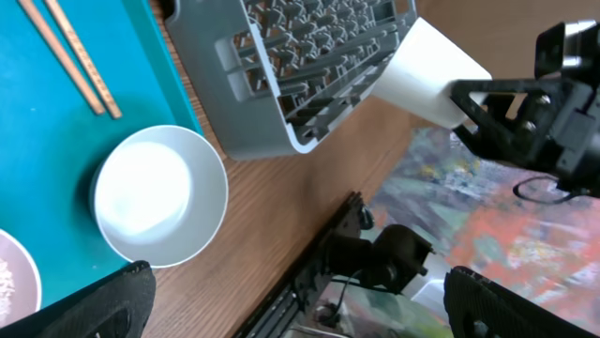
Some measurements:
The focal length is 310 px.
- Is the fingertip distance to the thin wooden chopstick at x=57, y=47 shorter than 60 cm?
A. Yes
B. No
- A
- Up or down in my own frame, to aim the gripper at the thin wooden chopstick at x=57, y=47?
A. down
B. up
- B
